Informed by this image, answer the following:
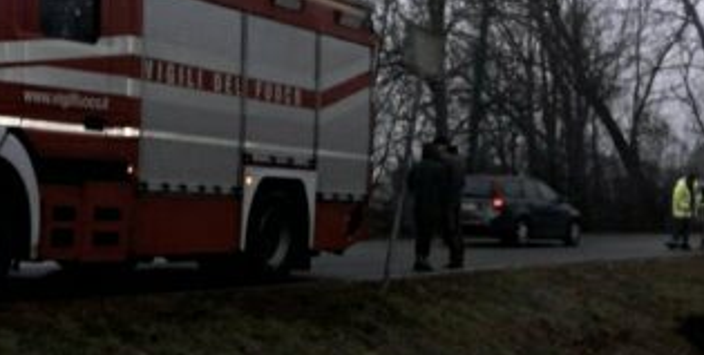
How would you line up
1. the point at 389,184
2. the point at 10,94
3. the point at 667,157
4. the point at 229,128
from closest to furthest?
1. the point at 10,94
2. the point at 229,128
3. the point at 389,184
4. the point at 667,157

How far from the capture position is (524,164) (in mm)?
43623

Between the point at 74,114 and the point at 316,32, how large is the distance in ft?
13.1

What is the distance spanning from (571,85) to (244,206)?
105 ft

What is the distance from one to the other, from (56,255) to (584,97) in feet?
113

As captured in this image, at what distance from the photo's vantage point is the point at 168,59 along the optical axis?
1128 centimetres

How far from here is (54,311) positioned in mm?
9508

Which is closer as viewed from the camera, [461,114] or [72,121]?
[72,121]

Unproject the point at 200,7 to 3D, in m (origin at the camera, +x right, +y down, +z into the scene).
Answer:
(-1.29, -1.44, 11.73)

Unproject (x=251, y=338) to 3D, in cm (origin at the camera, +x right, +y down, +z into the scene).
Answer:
(-75, 119, 1040)

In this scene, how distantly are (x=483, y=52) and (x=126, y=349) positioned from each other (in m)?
33.1

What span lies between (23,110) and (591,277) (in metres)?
9.49

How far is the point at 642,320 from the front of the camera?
15972 millimetres

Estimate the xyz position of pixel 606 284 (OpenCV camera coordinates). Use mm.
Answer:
(3157, 1327, 17203)

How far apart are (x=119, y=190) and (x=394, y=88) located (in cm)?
3378

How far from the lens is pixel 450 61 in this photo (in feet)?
136

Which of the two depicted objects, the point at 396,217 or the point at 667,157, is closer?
the point at 396,217

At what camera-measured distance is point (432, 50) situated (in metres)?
13.3

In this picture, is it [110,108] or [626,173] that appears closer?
[110,108]

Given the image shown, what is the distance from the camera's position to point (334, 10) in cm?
1405

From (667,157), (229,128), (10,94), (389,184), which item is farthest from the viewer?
(667,157)

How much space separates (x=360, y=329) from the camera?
38.5 ft

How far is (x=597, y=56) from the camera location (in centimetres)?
4412
